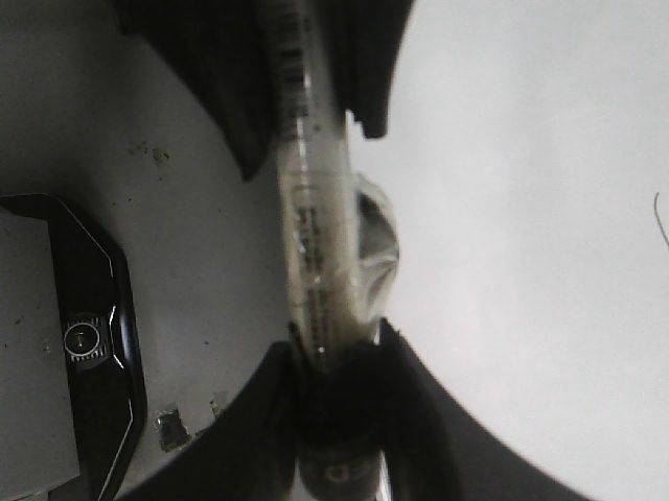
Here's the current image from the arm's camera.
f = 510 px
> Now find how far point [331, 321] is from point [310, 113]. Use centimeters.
approx. 4.1 centimeters
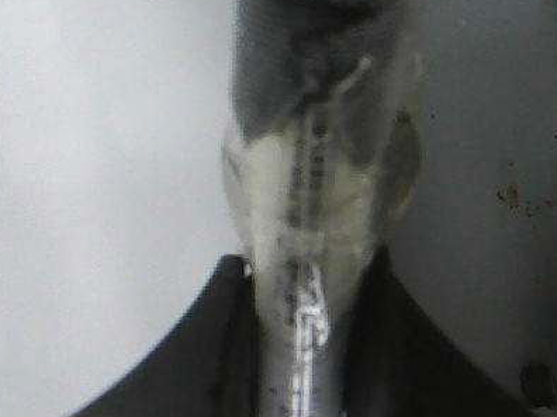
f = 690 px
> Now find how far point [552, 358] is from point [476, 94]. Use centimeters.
approx. 42.0 centimeters
